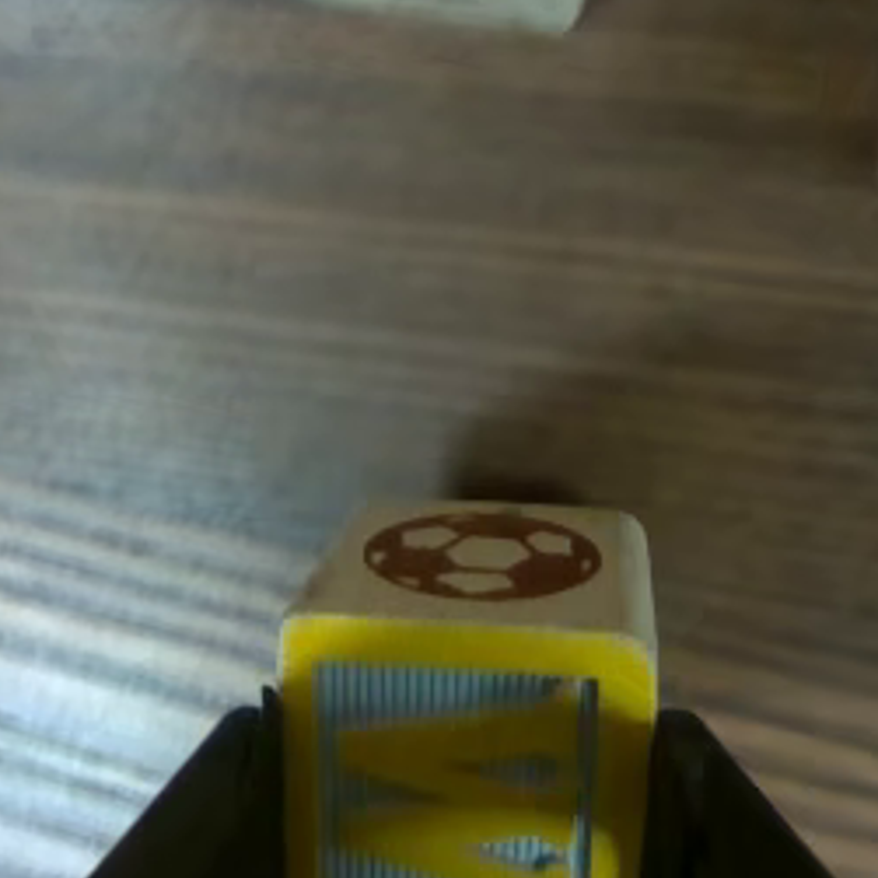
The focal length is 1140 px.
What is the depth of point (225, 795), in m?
0.076
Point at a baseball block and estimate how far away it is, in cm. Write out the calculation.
Location: (466, 655)
Edge pixels: (288, 726), (648, 742)
Span in pixels = sqrt((648 - 288)**2 + (742 - 726)**2) = 360 px
Actual span ~ 2.8 cm
Distance = focal length * actual span / span in pixels = 1140 * 2.8 / 360 = 8.9 cm
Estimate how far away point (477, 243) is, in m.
0.123
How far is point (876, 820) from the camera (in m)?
0.120
